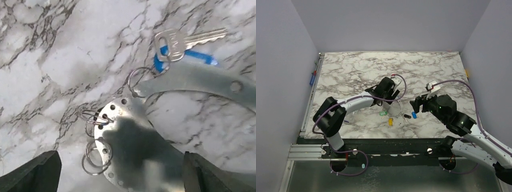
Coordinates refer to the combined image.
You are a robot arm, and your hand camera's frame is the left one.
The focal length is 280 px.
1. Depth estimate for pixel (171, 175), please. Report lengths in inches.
Somewhere near 8.3 in.
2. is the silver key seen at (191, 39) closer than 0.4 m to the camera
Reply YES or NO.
YES
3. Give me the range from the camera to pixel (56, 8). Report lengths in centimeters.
It's 22.8 cm away.
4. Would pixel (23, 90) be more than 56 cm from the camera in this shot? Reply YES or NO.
NO
